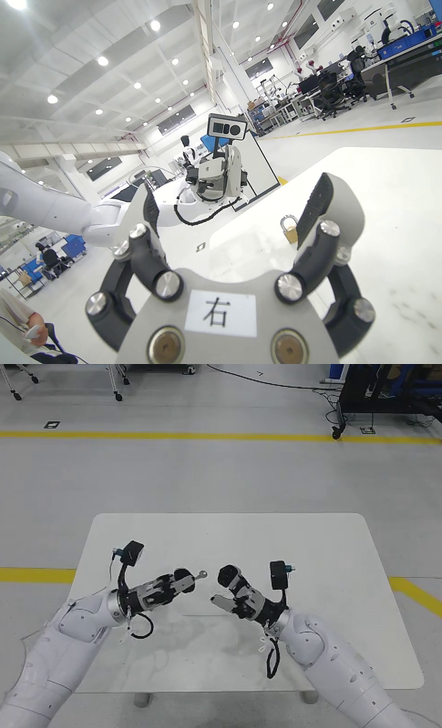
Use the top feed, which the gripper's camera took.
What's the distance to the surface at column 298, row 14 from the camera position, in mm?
5022mm.

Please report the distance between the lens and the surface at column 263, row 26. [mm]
5145mm.

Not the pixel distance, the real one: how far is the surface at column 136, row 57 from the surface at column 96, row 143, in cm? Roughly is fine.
346cm.

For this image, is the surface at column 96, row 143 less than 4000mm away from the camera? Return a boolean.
False

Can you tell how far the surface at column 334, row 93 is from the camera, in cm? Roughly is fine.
337cm.

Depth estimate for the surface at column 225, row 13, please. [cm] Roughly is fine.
395cm.

